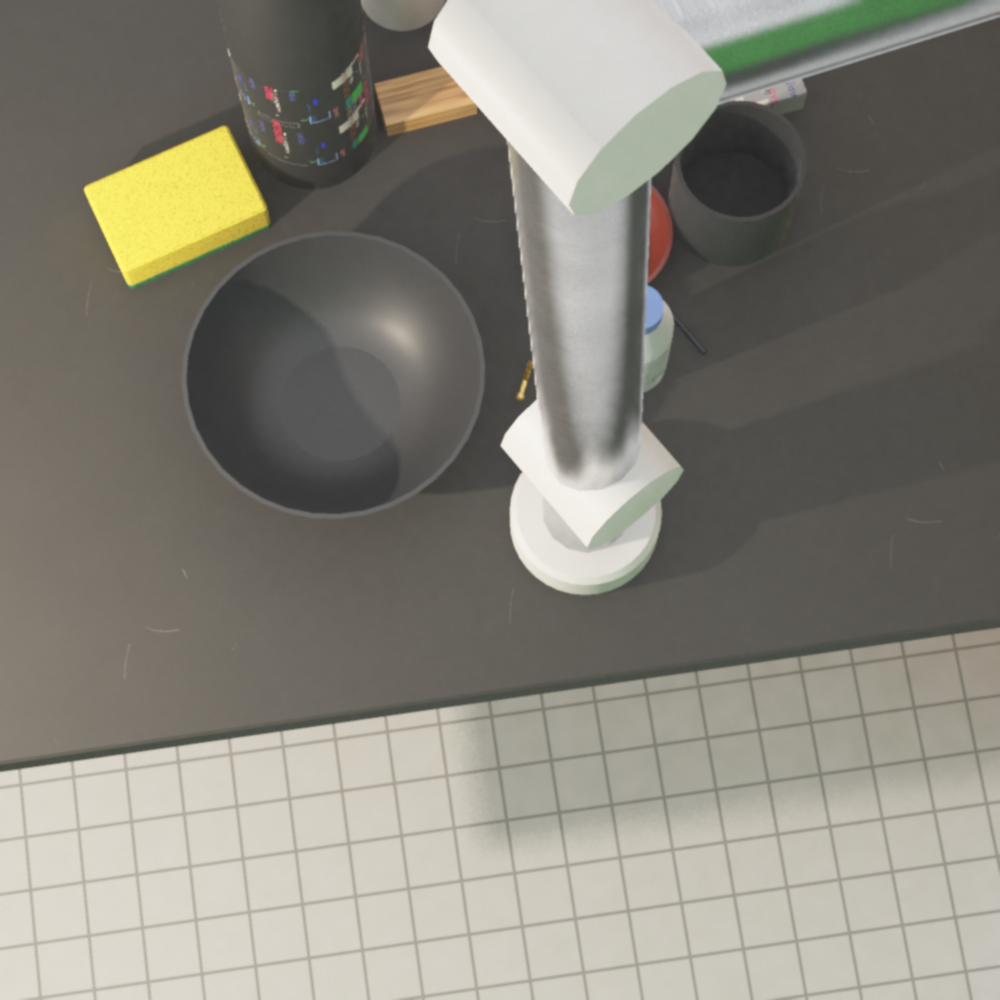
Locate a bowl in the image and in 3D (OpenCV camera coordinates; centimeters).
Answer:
[333,374], at (-11.2, -8.5, 160.4)

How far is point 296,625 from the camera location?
1561mm

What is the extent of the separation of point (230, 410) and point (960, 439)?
1.601 ft

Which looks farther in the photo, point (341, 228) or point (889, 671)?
point (889, 671)

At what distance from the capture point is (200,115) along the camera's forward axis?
5.446 feet

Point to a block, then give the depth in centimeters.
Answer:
(422, 100), 164.3 centimeters

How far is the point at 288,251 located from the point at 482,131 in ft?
0.593

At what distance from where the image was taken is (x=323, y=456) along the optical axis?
5.211 feet

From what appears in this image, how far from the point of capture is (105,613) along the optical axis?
5.131 feet

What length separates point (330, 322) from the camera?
1.608m

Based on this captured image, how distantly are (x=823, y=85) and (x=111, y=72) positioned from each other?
0.499m

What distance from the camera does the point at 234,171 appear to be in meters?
1.611

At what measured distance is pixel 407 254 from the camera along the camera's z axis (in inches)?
61.37

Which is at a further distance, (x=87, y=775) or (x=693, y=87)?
(x=87, y=775)

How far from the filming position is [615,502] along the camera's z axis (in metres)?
1.389

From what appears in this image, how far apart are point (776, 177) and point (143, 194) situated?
1.422ft

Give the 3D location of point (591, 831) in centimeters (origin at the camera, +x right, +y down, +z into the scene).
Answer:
(8.7, 31.5, 225.8)

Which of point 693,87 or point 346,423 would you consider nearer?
point 693,87

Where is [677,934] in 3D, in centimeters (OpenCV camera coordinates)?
(16.7, 40.8, 223.2)
